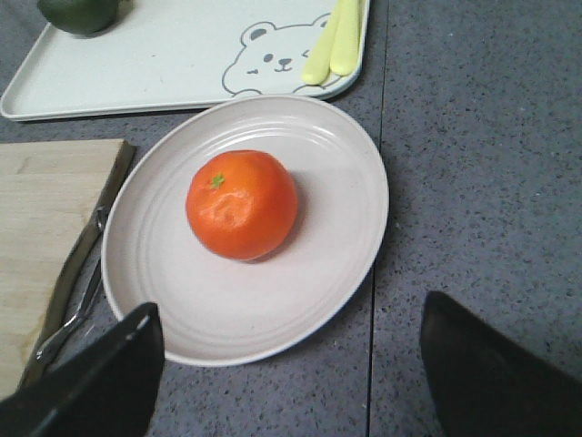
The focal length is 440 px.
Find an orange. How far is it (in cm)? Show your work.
Pixel: (241, 200)
Edge pixels: (185, 205), (297, 205)
Size in pixels = 297 − 185 = 112 px
Physical size ≈ 6.9 cm
Depth = focal length × physical size ÷ size in pixels = 440 × 6.9 ÷ 112 = 27.1 cm
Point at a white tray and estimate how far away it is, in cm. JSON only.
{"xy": [173, 54], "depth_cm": 44.0}
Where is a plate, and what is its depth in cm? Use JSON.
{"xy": [229, 313], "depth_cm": 27.8}
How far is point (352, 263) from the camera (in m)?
0.27
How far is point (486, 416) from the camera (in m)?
0.08
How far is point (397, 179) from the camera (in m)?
0.30
